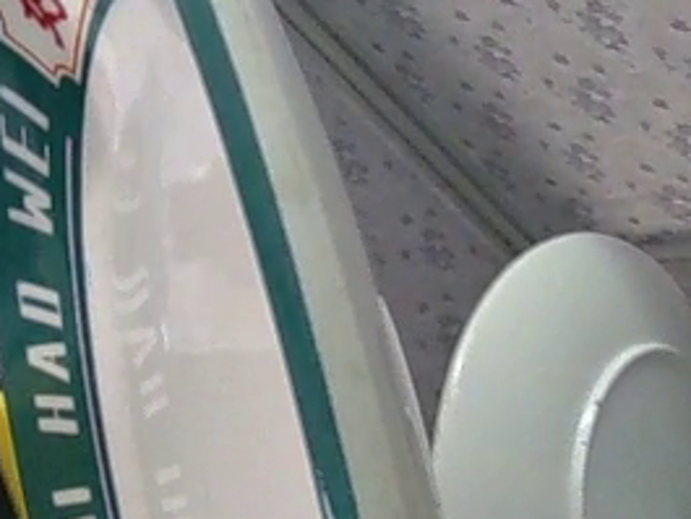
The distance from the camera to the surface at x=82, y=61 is 177 millimeters.
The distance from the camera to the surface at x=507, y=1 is 793 millimeters.
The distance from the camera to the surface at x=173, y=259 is 180 millimeters.
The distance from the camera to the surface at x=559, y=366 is 326 millimeters.
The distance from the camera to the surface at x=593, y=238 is 371 millimeters.
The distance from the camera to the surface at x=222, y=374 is 177 millimeters.
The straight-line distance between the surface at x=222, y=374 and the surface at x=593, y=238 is 226 millimeters.
